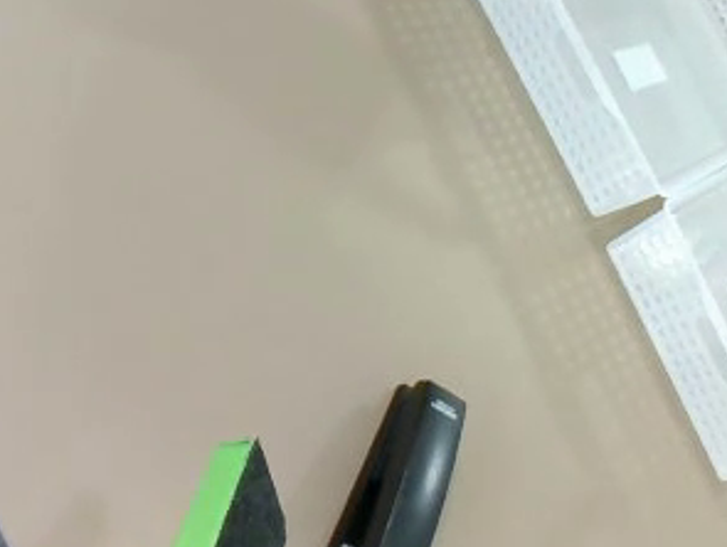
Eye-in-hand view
The distance between the lens and the stapler at (398, 484) is 43.8 centimetres.
The distance from the camera to the surface at (536, 77) comes out to 60.8 centimetres.
As far as I can tell, the surface at (370, 35) is 57.0 centimetres from the camera.
Between the surface at (398, 427) and the surface at (486, 296), the nearer to the camera turns out to be the surface at (398, 427).
